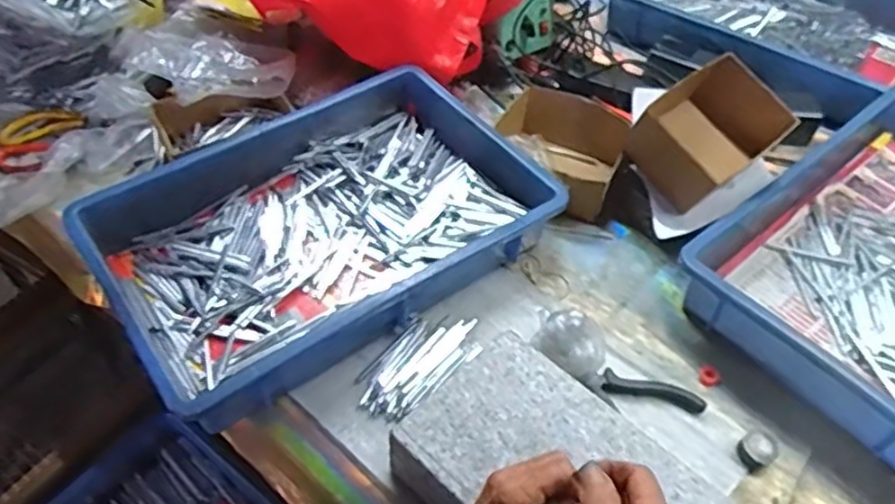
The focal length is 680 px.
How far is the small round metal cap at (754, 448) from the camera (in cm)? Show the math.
Edge pixels: (741, 461), (773, 438)
True size ≈ 3.5 cm
Size in pixels = √((773 − 741)² + (461 − 438)²) = 39 px
Distance from the camera = focal length × true size / size in pixels = 680 × 3.5 / 39 = 61.0 cm
